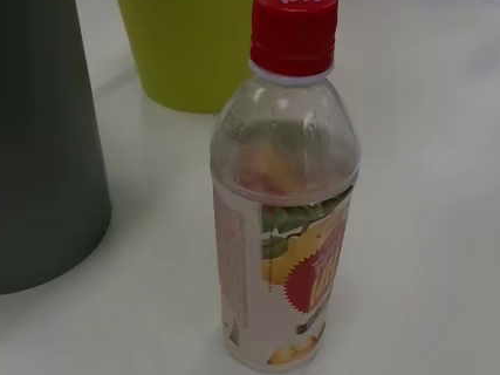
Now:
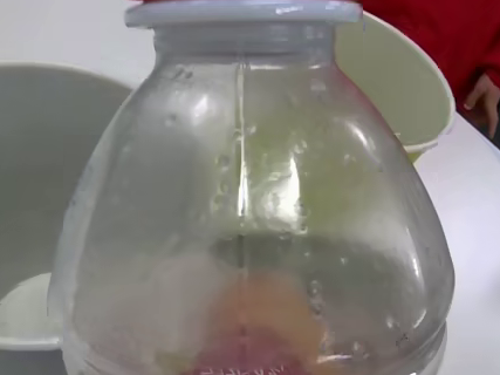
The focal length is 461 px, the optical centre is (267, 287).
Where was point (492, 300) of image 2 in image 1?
[468, 69]
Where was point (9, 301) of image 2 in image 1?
out of view
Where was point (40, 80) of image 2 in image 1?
out of view
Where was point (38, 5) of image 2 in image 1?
out of view
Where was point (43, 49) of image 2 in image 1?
out of view
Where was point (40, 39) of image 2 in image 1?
out of view
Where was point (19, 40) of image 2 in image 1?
out of view
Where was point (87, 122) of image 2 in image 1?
out of view
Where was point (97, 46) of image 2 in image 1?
out of view
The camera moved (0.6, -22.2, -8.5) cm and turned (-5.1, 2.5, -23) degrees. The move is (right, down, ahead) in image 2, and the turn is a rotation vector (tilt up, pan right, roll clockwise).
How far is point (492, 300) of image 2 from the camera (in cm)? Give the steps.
Same point in image 1: (468, 69)
Lens distortion: small
Without the rotation = (468, 69) rotated by (5.1, -2.5, 23) degrees = (530, 119)
Shift in y = 119 − 300 = -181 px
Pixels from centre = 119 − 287 = -168 px
Depth = (focal length × move down − pixels from centre × move ahead) / shift = (461 × (-22.2) − (-168) × (-8.5)) / (-181) = (-10234.2 − 1428) / (-181) = -11662.2 / (-181) = 64.4 cm
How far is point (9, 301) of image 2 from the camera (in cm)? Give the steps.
Same point in image 1: out of view, so can't triangulate
Depth by eye ≈ 42.6 cm
